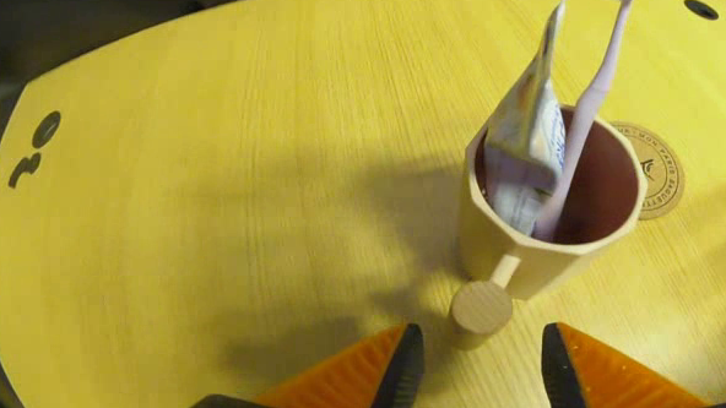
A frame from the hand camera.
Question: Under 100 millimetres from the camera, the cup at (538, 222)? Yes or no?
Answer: No.

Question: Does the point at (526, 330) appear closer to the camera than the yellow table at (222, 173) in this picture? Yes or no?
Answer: Yes.

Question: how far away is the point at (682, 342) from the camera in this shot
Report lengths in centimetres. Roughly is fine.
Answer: It's about 17 centimetres away.

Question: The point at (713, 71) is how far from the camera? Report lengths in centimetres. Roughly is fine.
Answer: It's about 26 centimetres away.

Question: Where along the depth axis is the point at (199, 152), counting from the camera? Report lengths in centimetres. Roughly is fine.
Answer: Its depth is about 29 centimetres.

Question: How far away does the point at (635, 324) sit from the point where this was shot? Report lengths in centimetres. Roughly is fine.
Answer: The camera is 18 centimetres from the point at (635, 324).

